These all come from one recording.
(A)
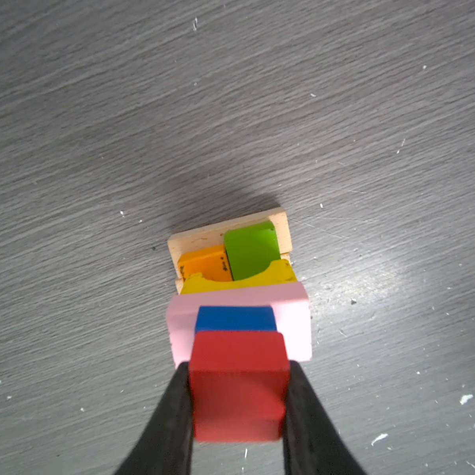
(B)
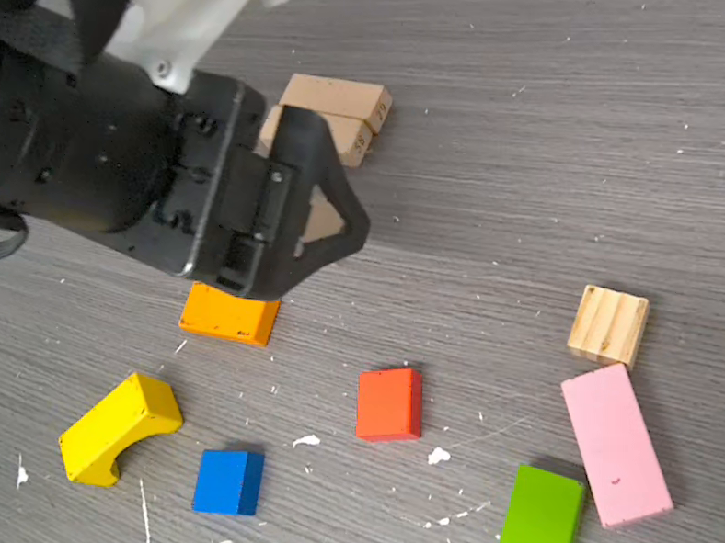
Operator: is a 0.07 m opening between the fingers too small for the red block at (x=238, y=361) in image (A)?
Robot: no
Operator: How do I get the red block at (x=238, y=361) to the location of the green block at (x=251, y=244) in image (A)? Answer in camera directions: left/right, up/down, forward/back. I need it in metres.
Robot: right by 0.008 m; up by 0.028 m; forward by 0.071 m
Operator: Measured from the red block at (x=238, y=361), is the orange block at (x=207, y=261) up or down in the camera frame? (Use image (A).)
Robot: up
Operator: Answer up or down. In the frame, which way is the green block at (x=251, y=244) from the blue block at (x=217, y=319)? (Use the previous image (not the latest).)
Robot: up
